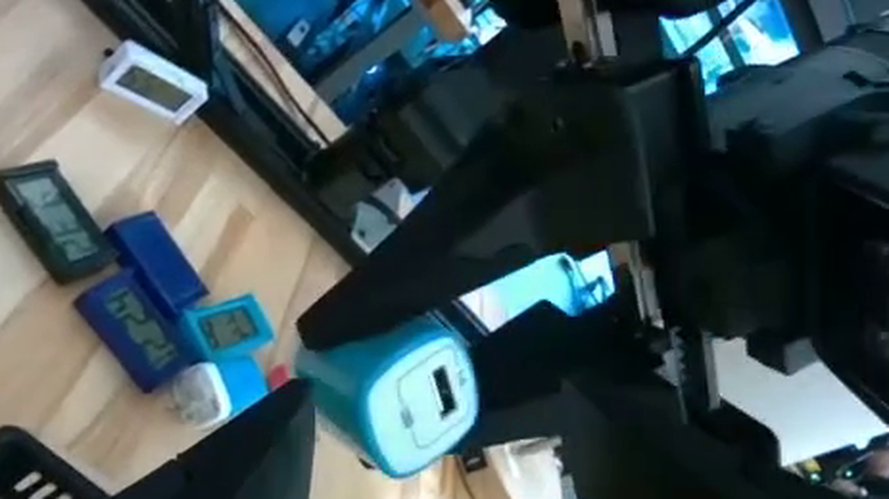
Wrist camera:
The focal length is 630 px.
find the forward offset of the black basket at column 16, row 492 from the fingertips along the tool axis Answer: 97 mm
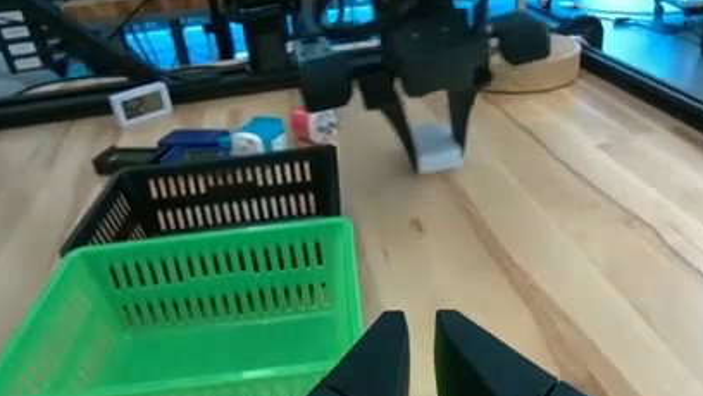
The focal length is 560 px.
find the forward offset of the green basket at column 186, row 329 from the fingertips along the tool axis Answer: 188 mm
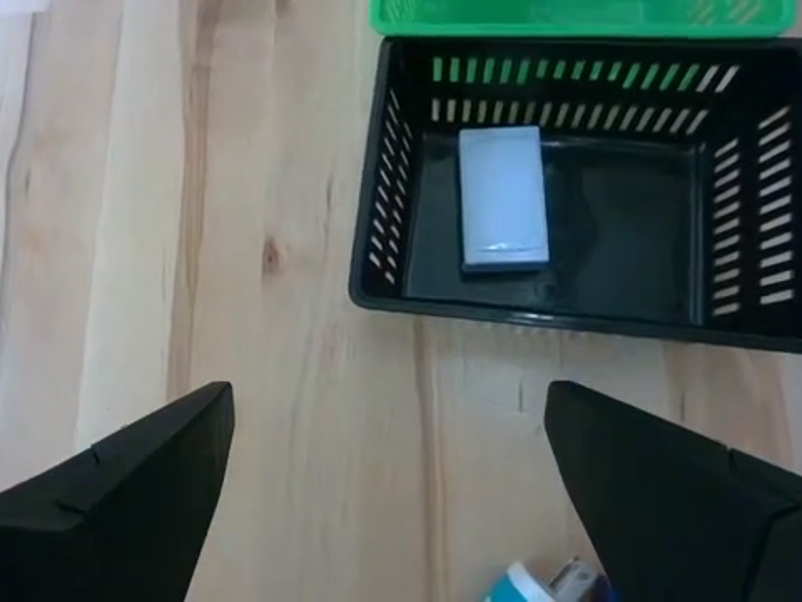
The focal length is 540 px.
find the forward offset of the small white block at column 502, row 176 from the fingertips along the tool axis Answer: 142 mm
